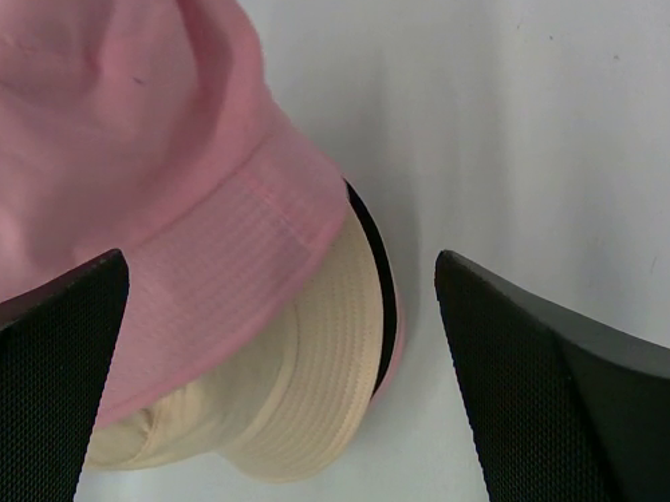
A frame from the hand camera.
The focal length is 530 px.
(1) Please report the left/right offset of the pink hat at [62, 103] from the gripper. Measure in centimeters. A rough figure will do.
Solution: left 9
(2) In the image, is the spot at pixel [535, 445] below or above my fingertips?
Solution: below
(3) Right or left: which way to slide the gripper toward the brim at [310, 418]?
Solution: right
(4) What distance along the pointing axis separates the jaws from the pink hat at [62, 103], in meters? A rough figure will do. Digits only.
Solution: 0.09
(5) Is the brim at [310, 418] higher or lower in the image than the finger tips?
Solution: lower
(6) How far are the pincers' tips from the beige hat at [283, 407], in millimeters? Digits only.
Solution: 210
